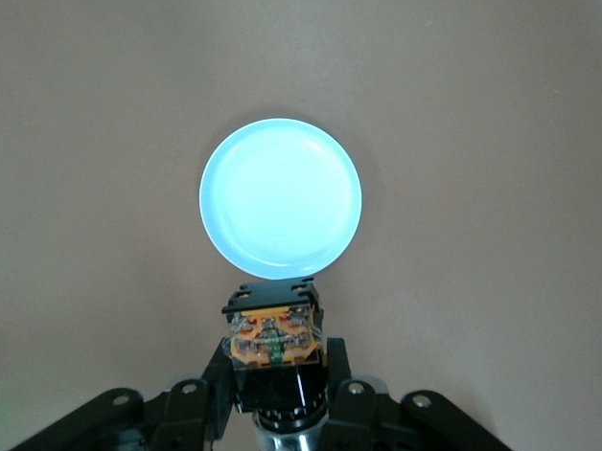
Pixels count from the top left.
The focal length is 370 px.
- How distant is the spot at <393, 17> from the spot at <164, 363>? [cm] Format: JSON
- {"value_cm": 50.3}
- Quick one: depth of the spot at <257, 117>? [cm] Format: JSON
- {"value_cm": 42.9}
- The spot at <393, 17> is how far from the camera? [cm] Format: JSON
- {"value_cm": 40.7}
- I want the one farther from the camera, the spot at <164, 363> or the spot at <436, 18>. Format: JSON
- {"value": "spot at <164, 363>"}
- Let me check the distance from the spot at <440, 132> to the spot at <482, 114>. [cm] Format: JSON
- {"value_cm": 5.2}
